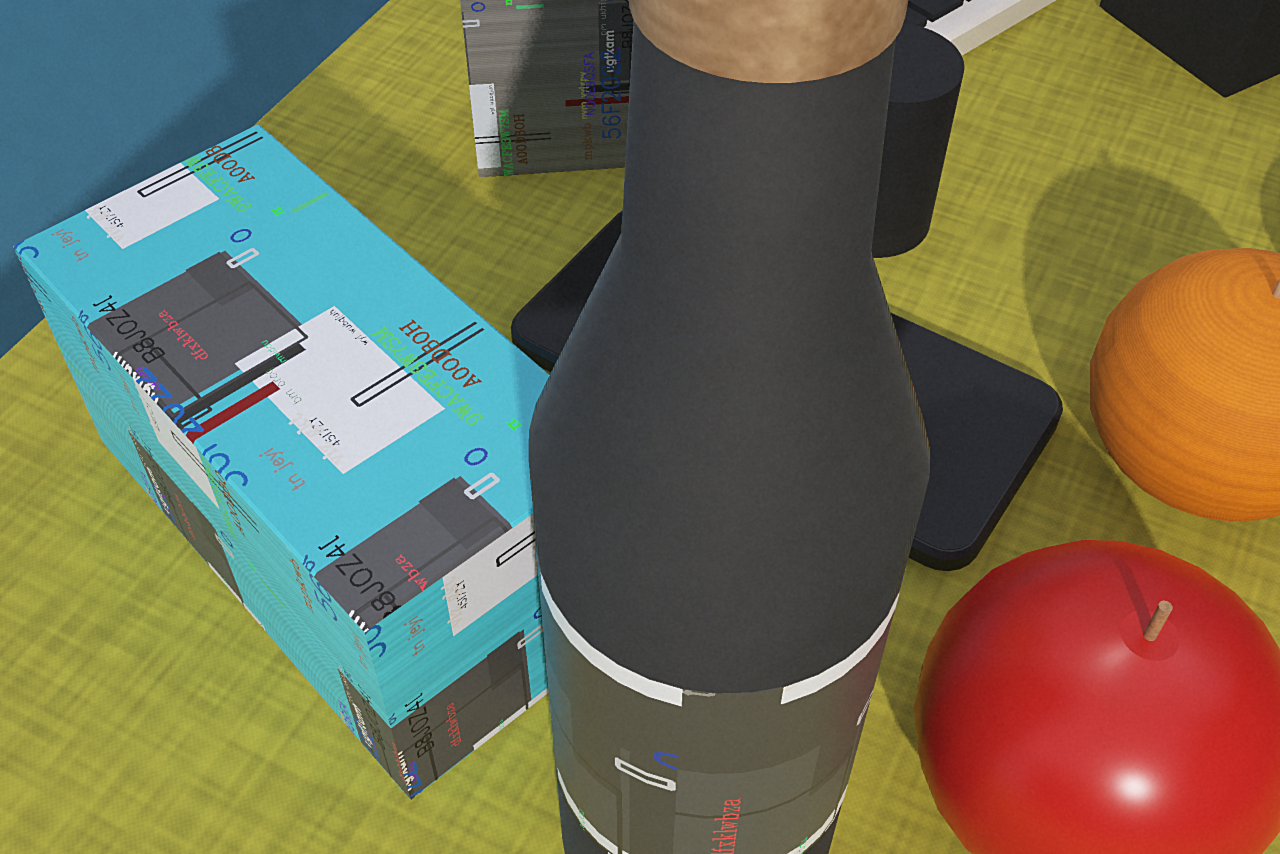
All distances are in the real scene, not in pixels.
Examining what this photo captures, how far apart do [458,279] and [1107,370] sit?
190 mm

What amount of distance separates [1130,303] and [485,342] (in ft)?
0.537

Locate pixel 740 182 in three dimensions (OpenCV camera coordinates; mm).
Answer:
(11, -27, 154)

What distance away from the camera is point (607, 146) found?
0.453 m

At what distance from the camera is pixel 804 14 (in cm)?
13.8

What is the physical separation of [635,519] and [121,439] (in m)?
0.215

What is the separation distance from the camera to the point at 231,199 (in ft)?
1.116

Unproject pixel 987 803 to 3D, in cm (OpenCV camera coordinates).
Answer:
(6.7, 7.3, 27.4)

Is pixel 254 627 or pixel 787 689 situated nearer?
pixel 787 689

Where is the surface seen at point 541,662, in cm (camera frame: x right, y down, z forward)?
(-2.3, 5.4, 32.6)

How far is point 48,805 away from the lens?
0.320m

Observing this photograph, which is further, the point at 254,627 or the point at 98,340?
the point at 254,627

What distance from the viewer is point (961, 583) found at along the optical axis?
360mm

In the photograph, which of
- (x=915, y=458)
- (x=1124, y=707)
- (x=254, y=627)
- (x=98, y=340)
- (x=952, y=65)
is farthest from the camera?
(x=952, y=65)

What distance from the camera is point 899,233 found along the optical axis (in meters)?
0.429

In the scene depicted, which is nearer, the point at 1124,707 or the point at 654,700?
the point at 654,700

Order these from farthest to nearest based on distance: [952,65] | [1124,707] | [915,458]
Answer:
[952,65] → [1124,707] → [915,458]

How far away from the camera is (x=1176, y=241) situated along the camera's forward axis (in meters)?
0.441

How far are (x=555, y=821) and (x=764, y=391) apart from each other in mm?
175

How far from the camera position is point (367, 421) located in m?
0.296

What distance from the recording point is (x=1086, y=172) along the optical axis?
18.17 inches

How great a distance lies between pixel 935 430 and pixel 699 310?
22.4cm

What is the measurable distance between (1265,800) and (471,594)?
15.6 cm
